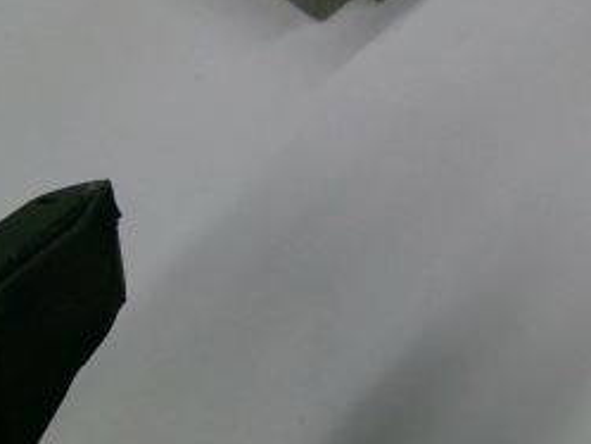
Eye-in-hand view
camera to point <418, 233> distance pls
A. 4 inches
B. 7 inches
C. 11 inches
D. 3 inches
B
Is point <79, 131> at a shallower depth than point <259, 435>?
A. No
B. Yes
A
How far does point <105, 305> lie from the point of view of this shot?
A. 1 inch
B. 7 inches
C. 2 inches
D. 3 inches
D
How far are point <530, 214> and point <259, 435> from each other?
A. 2 inches
B. 17 inches
C. 4 inches
D. 9 inches
C
I want to know how far point <530, 214> is from the camera.
A. 14 inches
B. 7 inches
B
Quick one: depth of point <347, 338>?
A. 11 inches
B. 7 inches
B
Estimate depth: point <41, 331>.
A. 7 inches
B. 3 inches
C. 11 inches
D. 5 inches
B
